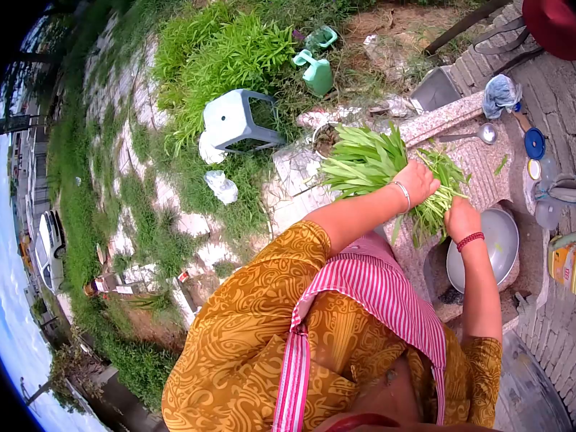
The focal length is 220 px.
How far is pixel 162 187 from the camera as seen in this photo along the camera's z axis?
1813 millimetres

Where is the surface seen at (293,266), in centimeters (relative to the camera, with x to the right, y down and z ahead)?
(0.5, 5.5, 23.7)

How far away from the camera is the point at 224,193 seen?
145.0 cm

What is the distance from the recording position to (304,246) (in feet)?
0.853

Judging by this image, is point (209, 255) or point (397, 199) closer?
point (397, 199)

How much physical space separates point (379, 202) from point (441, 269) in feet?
1.652

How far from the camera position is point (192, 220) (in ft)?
5.679

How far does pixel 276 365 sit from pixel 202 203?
1.600 meters

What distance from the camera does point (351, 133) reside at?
1.466 ft

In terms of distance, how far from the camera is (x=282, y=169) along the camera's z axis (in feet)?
4.345

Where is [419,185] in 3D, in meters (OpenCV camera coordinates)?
(0.258, -0.062, 0.376)

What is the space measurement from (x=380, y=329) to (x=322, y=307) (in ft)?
0.217

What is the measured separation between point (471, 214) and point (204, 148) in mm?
1525

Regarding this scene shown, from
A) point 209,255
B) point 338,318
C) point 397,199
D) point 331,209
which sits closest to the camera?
point 338,318

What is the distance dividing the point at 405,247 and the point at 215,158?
4.245ft

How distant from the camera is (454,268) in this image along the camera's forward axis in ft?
1.733

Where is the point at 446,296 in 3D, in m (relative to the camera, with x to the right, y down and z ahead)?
(0.560, 0.290, 0.597)

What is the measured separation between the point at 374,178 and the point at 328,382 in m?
0.381

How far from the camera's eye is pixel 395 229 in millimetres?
470

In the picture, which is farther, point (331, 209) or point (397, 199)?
point (397, 199)

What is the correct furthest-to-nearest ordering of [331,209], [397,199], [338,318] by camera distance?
[397,199] > [331,209] > [338,318]

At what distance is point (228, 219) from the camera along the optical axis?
1.571m
